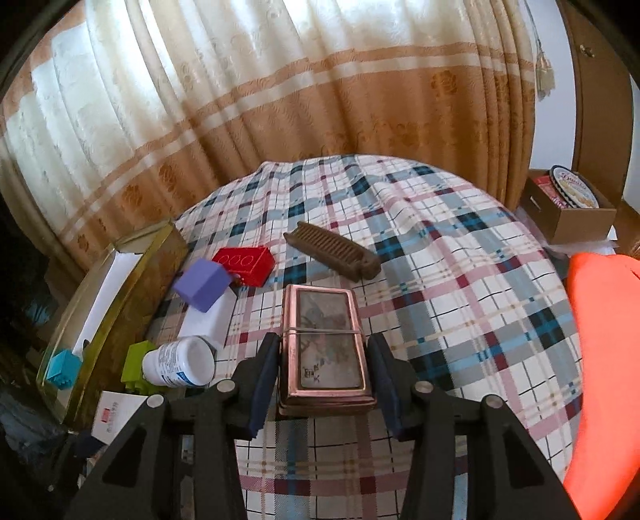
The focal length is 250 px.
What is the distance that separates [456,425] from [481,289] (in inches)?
4.06

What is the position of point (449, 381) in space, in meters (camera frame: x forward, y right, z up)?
(0.109, 0.067, -0.056)

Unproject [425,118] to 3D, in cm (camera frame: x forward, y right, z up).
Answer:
(50.5, 26.9, 40.9)

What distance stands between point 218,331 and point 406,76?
2.097ft

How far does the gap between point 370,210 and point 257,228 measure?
0.439 ft

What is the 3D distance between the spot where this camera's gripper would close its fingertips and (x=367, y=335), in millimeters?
34

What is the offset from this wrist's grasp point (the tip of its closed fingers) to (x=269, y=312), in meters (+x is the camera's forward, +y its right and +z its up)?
(0.060, -0.043, 0.008)

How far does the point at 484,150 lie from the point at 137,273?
75.9 centimetres

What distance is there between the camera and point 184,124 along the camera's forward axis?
0.440 m

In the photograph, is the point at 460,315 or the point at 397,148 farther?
the point at 397,148

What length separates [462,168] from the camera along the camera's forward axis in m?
0.596

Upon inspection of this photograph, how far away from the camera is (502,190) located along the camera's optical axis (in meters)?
0.561

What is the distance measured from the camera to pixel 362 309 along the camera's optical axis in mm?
165

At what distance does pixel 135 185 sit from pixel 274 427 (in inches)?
31.63

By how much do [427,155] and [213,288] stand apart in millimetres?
651

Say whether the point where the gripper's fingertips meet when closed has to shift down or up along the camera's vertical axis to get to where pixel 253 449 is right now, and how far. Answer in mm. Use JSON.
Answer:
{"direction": "down", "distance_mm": 67}

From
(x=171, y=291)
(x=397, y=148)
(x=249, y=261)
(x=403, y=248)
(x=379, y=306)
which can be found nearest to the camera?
(x=379, y=306)

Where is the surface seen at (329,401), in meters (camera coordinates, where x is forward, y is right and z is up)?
(0.093, 0.003, -0.053)

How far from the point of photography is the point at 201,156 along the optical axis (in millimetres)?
508

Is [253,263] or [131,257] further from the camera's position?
[131,257]

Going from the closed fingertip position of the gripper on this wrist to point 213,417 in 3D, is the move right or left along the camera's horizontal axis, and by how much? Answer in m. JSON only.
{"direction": "left", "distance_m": 0.034}

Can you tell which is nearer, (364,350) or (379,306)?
(364,350)

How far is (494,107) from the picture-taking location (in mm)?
392

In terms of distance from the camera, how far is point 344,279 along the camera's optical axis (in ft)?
0.622

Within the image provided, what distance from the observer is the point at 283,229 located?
264 millimetres

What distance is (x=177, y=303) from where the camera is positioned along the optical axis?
234 millimetres

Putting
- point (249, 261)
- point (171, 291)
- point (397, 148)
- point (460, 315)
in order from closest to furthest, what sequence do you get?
point (460, 315) → point (249, 261) → point (171, 291) → point (397, 148)
